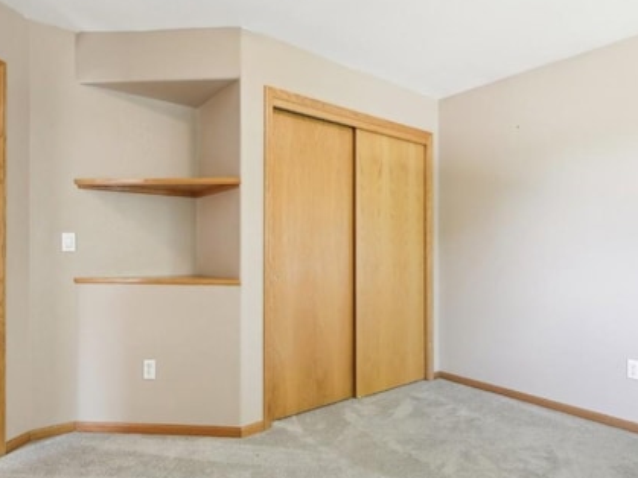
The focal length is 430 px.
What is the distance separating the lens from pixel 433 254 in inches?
140

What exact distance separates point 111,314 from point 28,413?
2.18 ft

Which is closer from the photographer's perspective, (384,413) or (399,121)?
(384,413)

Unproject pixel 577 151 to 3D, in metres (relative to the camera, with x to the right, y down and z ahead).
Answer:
(1.70, -0.57, 2.66)

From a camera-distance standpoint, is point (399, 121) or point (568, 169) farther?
point (399, 121)

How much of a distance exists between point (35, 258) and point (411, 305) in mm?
2505

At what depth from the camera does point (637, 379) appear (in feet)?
7.63

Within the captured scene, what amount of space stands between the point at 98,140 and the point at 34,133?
12.1 inches

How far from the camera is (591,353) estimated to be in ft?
8.35

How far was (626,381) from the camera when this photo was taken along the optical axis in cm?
237

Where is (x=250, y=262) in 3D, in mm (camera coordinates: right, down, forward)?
(-388, 144, 2628)

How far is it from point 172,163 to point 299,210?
0.92m

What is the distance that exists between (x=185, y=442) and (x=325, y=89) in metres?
2.32

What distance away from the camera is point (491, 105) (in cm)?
320

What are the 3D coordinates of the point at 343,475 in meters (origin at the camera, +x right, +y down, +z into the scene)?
(0.12, 1.13, 2.03)

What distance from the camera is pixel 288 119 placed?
287 cm

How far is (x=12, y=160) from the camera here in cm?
254

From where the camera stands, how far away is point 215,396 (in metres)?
2.58

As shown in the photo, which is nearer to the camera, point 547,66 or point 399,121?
point 547,66

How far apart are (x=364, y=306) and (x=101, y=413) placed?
1.76 m

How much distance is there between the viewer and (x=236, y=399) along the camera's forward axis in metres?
2.56
